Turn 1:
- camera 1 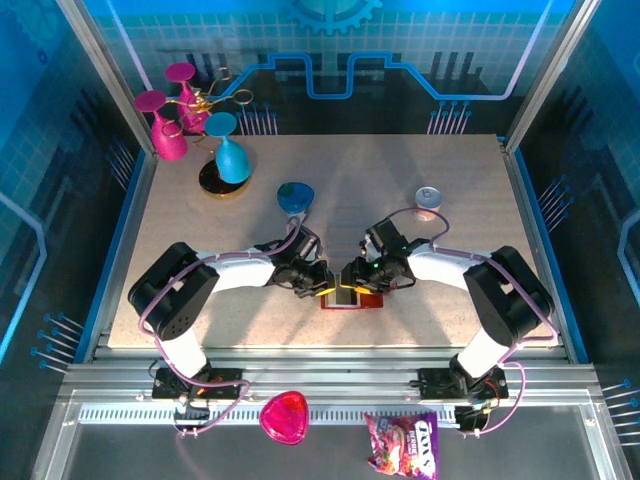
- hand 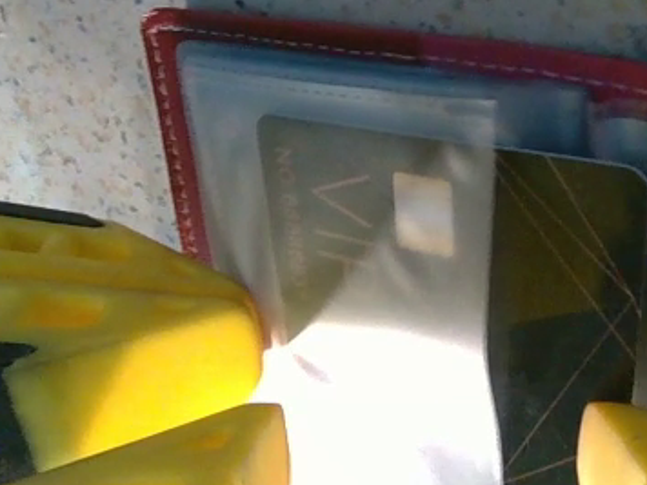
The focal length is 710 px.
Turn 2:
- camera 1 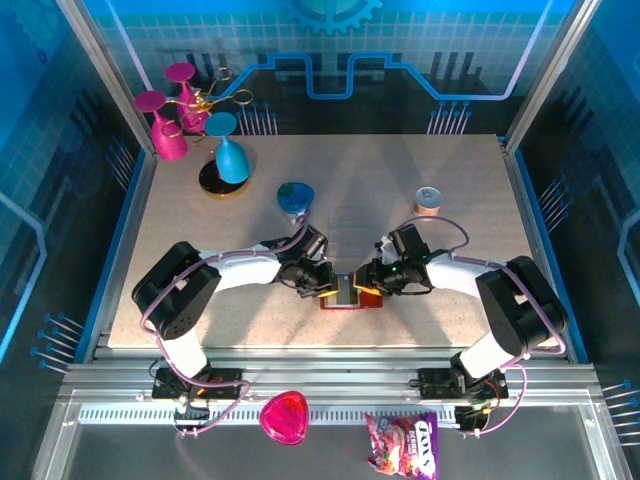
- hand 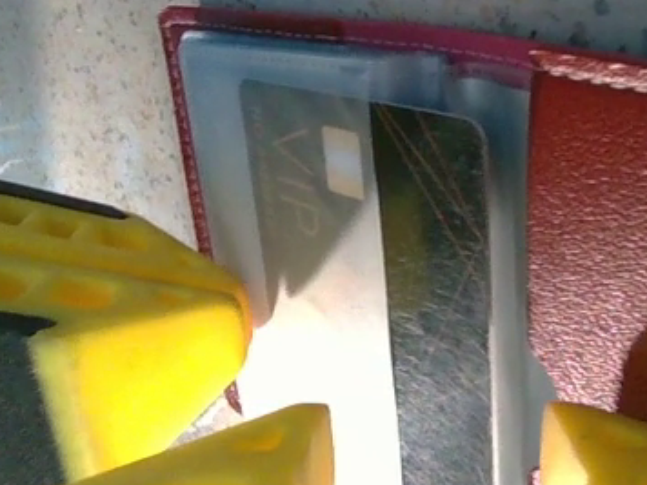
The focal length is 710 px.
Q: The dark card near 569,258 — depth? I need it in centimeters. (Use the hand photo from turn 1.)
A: 7.9cm
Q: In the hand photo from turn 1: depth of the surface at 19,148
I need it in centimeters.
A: 20.3cm
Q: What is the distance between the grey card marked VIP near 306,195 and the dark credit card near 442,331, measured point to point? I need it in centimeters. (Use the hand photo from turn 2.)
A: 3.3cm
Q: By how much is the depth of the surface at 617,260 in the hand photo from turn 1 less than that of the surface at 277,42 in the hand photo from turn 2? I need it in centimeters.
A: 4.4cm
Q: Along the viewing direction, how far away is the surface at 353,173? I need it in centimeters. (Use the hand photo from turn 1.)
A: 9.6cm
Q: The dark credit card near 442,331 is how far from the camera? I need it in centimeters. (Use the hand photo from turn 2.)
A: 10.6cm
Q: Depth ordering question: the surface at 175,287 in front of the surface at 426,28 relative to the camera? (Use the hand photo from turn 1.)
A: No
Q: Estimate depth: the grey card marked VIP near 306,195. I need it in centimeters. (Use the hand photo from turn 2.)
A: 12.1cm
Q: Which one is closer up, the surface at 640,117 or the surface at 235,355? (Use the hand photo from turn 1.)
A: The surface at 640,117
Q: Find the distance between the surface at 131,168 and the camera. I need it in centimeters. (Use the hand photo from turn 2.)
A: 21.8cm
